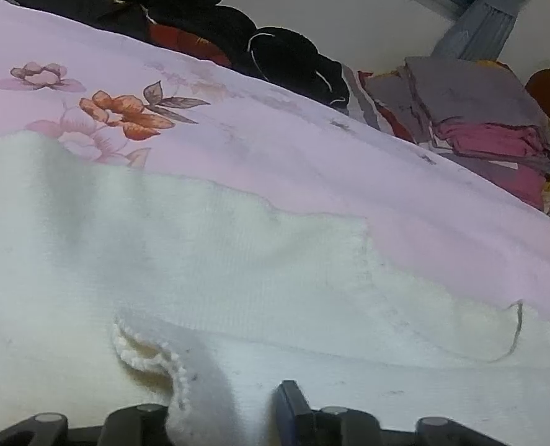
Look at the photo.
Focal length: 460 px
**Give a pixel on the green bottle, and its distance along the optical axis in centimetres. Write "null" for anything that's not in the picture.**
null

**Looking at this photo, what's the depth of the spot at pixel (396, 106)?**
Somewhere near 151.5 centimeters.

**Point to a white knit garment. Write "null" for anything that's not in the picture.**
(7, 244)

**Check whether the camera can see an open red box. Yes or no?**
No

